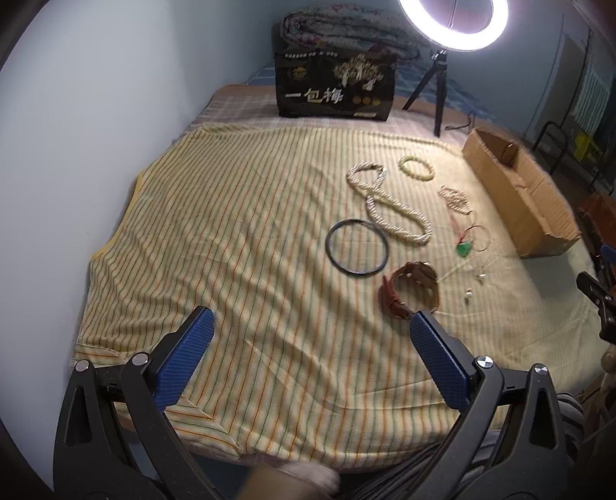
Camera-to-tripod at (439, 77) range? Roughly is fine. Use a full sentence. From the lens, the tripod at (439, 77) is about 36 cm away.
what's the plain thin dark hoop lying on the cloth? it looks like a dark bangle.
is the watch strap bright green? no, it's reddish brown
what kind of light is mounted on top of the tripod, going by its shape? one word ring
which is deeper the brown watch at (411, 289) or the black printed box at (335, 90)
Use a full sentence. Ranking the brown watch at (411, 289) and the black printed box at (335, 90) by depth, the farther comes out as the black printed box.
